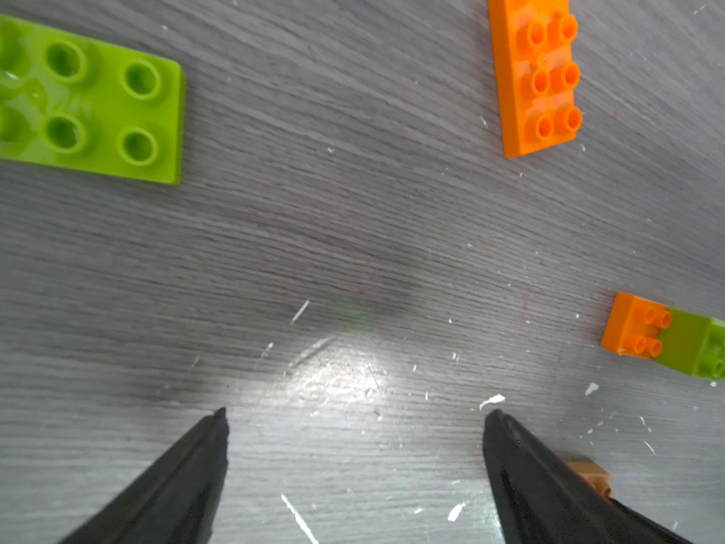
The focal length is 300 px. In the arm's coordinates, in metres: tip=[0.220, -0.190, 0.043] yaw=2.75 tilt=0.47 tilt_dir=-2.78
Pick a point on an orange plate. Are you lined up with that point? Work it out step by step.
Orange plate: at (533, 75)
Going straight down, the gripper lands at: (324, 383)
Error right in the image ≈ 0.080 m
Error up in the image ≈ 0.113 m
Image right, in the arm's axes = (cos(yaw), sin(yaw)) = (cos(2.75), sin(2.75)) = (-0.924, 0.382)
Image up, in the arm's axes = (-sin(yaw), cos(yaw)) = (-0.382, -0.924)
Move = error right × image right + error up × image up = 0.080 × (-0.924, 0.382) + 0.113 × (-0.382, -0.924) = (-0.117, -0.074) m
New position = tip + move = (0.220, -0.190) + (-0.117, -0.074) = (0.103, -0.264) m
Length of the move = √((-0.117)² + (-0.074)²) = 0.138 m
Lined up (within 0.02 m)? 0.138 ≥ 0.02, so no
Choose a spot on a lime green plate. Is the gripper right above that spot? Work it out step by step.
Lime green plate: at (50, 94)
Going straight down, the gripper lands at: (324, 383)
Error right in the image ≈ -0.072 m
Error up in the image ≈ 0.093 m
Image right, in the arm's axes = (cos(yaw), sin(yaw)) = (cos(2.75), sin(2.75)) = (-0.924, 0.382)
Image up, in the arm's axes = (-sin(yaw), cos(yaw)) = (-0.382, -0.924)
Move = error right × image right + error up × image up = -0.072 × (-0.924, 0.382) + 0.093 × (-0.382, -0.924) = (0.031, -0.113) m
New position = tip + move = (0.220, -0.190) + (0.031, -0.113) = (0.251, -0.303) m
Length of the move = √(0.031² + (-0.113)²) = 0.117 m
Lined up (within 0.02 m)? 0.117 ≥ 0.02, so no
